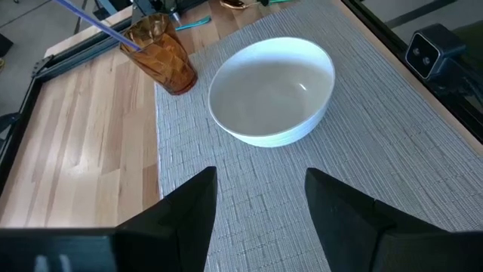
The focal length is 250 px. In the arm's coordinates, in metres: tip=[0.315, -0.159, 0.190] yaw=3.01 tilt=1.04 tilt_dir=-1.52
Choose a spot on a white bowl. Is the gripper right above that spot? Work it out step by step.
White bowl: pixel (272, 85)
Going straight down, the gripper lands at: (307, 262)
Offset right in the picture ~ -0.010 m
Offset up in the picture ~ 0.237 m
Picture right, in the arm's axes = (cos(yaw), sin(yaw)) = (cos(3.01), sin(3.01)) = (-0.991, 0.131)
Picture up, in the arm's axes = (-sin(yaw), cos(yaw)) = (-0.131, -0.991)
Move = offset right * picture right + offset up * picture up = -0.010 * (-0.991, 0.131) + 0.237 * (-0.131, -0.991) = (-0.021, -0.236) m
New position = tip + move = (0.315, -0.159) + (-0.021, -0.236) = (0.294, -0.395) m
Length of the move = sqrt((-0.021)**2 + (-0.236)**2) = 0.237 m
Lined up (within 0.02 m)? 0.237 >= 0.02, so no
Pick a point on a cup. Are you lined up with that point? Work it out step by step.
Cup: pixel (161, 60)
Going straight down, the gripper lands at: (307, 262)
Offset right in the picture ~ -0.164 m
Offset up in the picture ~ 0.268 m
Picture right, in the arm's axes = (cos(yaw), sin(yaw)) = (cos(3.01), sin(3.01)) = (-0.991, 0.131)
Picture up, in the arm's axes = (-sin(yaw), cos(yaw)) = (-0.131, -0.991)
Move = offset right * picture right + offset up * picture up = -0.164 * (-0.991, 0.131) + 0.268 * (-0.131, -0.991) = (0.127, -0.287) m
New position = tip + move = (0.315, -0.159) + (0.127, -0.287) = (0.442, -0.446) m
Length of the move = sqrt(0.127**2 + (-0.287)**2) = 0.314 m
Lined up (within 0.02 m)? 0.314 >= 0.02, so no
